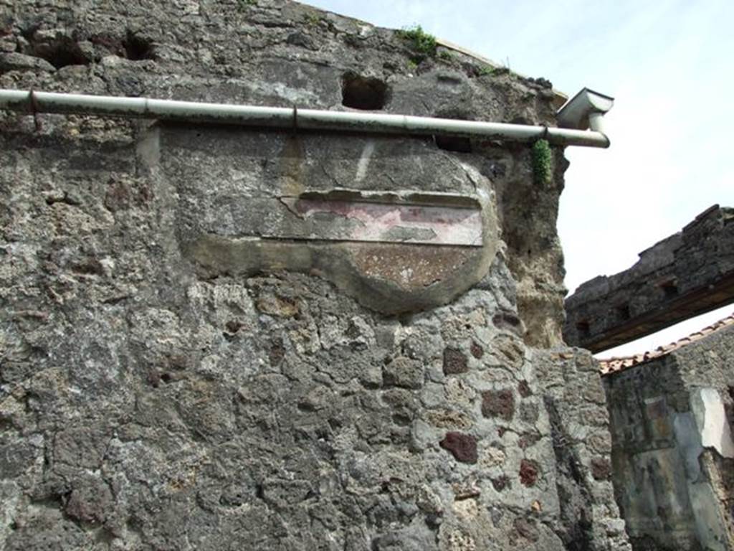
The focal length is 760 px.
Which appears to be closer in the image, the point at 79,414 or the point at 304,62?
the point at 79,414

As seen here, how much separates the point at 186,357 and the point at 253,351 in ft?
0.93

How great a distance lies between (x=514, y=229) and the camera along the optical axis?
13.5 ft

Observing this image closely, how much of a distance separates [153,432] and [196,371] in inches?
11.9

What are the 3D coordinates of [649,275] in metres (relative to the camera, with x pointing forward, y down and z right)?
(10.57, -0.01, 3.94)

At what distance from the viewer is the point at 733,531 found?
26.5 feet

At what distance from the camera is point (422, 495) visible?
3199 mm

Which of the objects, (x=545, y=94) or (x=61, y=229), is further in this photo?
(x=545, y=94)

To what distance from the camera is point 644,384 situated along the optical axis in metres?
9.25

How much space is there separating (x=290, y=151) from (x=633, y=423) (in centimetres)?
715

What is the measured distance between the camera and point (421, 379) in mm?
3410

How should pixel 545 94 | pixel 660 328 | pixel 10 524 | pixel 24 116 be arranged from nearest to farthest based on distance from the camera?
1. pixel 10 524
2. pixel 24 116
3. pixel 545 94
4. pixel 660 328

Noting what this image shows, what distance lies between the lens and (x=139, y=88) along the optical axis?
364cm

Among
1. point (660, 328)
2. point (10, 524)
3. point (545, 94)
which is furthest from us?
point (660, 328)

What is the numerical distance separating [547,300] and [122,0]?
268cm

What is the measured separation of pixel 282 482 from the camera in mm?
3086

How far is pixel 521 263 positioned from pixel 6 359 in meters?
2.53

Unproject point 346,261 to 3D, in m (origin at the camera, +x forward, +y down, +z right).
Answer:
(3.50, -0.06, -0.09)

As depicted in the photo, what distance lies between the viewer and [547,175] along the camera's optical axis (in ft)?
13.3

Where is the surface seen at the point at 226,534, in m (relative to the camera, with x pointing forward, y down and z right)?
(2.95, 1.01, -0.55)

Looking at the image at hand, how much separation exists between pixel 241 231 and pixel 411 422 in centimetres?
114

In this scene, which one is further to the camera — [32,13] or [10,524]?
[32,13]

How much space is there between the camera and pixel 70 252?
128 inches
